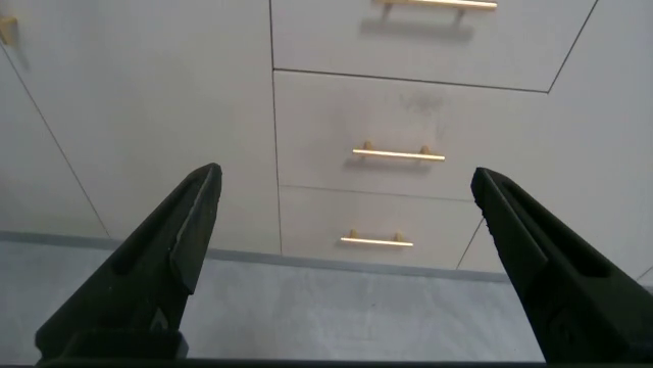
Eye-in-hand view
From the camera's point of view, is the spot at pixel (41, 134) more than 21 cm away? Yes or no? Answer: Yes
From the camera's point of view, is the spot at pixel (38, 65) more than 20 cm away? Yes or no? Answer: Yes
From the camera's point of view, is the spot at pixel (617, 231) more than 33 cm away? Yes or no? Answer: Yes
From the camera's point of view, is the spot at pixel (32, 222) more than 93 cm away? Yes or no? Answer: No
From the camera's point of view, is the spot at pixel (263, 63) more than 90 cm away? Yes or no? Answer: No
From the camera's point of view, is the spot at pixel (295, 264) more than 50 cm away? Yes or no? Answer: Yes
